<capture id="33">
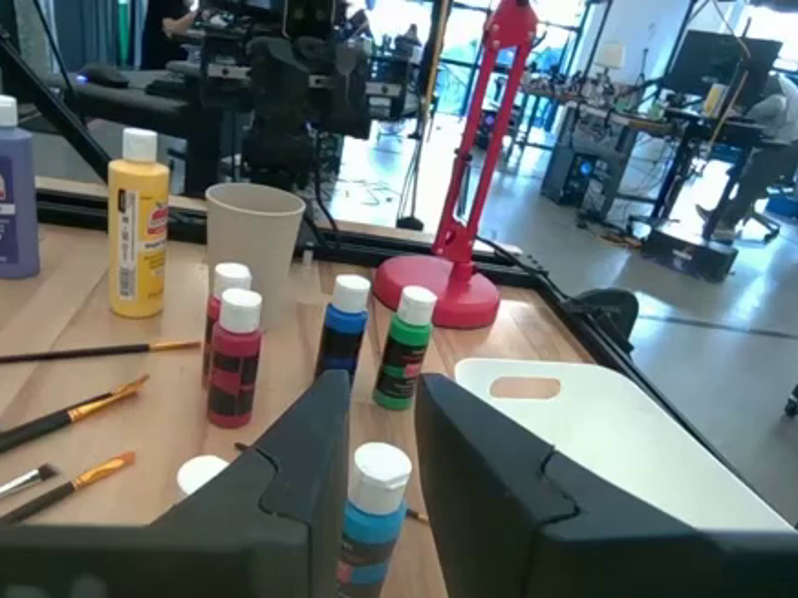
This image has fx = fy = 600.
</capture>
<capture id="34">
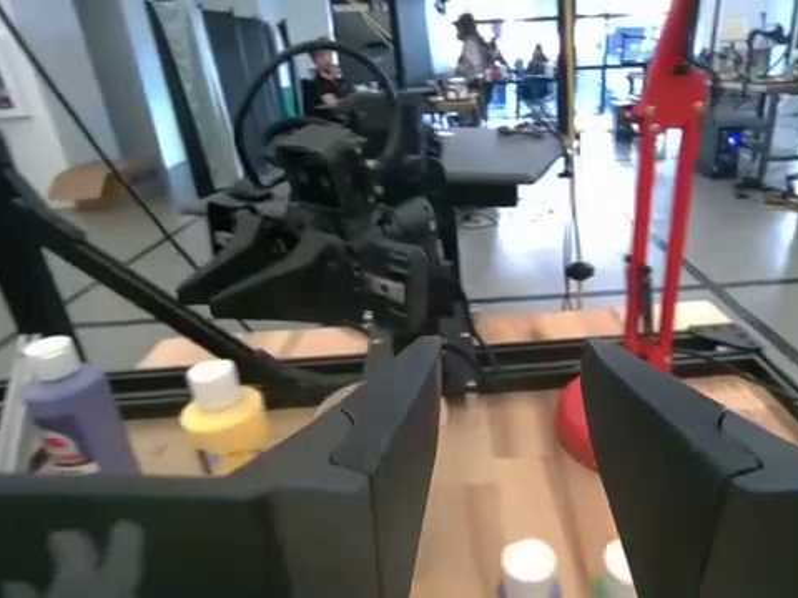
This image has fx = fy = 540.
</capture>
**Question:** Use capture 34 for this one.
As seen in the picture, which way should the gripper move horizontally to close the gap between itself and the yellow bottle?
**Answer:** left

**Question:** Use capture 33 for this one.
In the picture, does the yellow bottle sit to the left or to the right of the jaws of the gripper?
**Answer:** left

